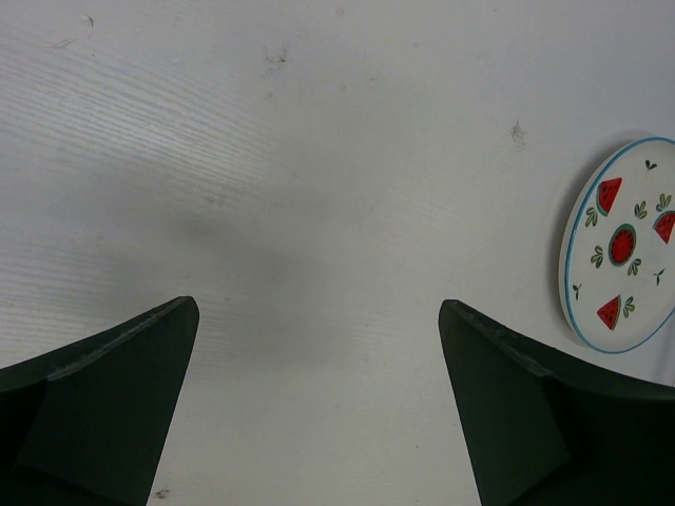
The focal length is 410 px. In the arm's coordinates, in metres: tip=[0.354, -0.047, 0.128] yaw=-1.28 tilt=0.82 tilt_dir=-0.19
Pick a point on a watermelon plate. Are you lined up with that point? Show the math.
Watermelon plate: at (621, 247)
Where the gripper would land, going straight down: (244, 259)
Error right in the picture ≈ 0.357 m
Error up in the picture ≈ -0.012 m (measured in the arm's xy plane; from this camera angle, the point appears above the landing spot)
Picture right, in the arm's axes = (cos(yaw), sin(yaw)) = (cos(-1.28), sin(-1.28)) = (0.287, -0.958)
Picture up, in the arm's axes = (-sin(yaw), cos(yaw)) = (0.958, 0.287)
Move = error right · picture right + error up · picture up = 0.357 · (0.287, -0.958) + (-0.012) · (0.958, 0.287) = (0.091, -0.345) m
New position = tip + move = (0.354, -0.047) + (0.091, -0.345) = (0.445, -0.392) m
Distance to move = √(0.091² + (-0.345)²) = 0.357 m
Lined up (within 0.02 m)? 0.357 ≥ 0.02, so no
